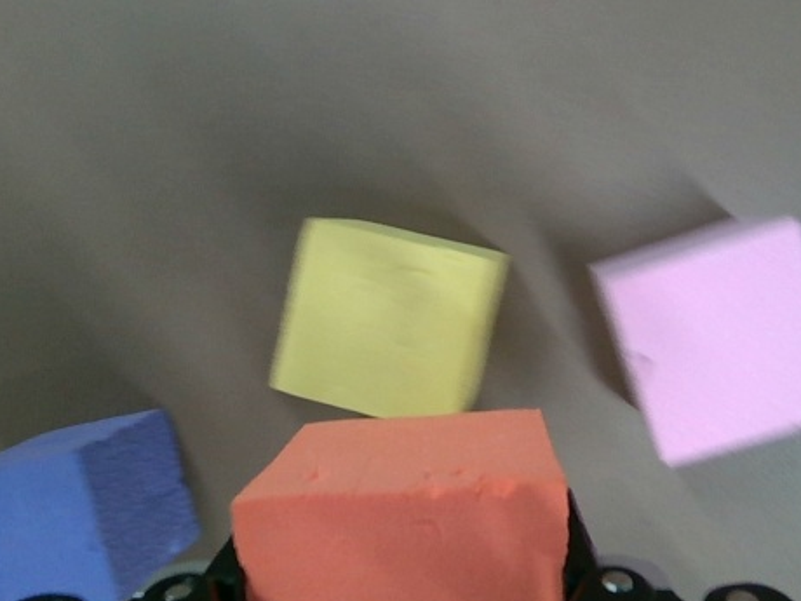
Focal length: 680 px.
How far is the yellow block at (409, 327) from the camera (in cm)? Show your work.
Real size ≈ 6.7 cm
Opposite edges: (287, 300), (486, 345)
Size in pixels = √((486 − 287)² + (345 − 300)²) = 204 px
Depth = focal length × real size / size in pixels = 680 × 6.7 / 204 = 22.3 cm
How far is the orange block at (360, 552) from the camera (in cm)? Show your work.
Real size ≈ 5.9 cm
Opposite edges: (239, 557), (566, 544)
Size in pixels = √((566 − 239)² + (557 − 544)²) = 327 px
Depth = focal length × real size / size in pixels = 680 × 5.9 / 327 = 12.3 cm
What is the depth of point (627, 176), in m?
0.260
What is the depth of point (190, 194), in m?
0.283
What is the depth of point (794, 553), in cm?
26.0
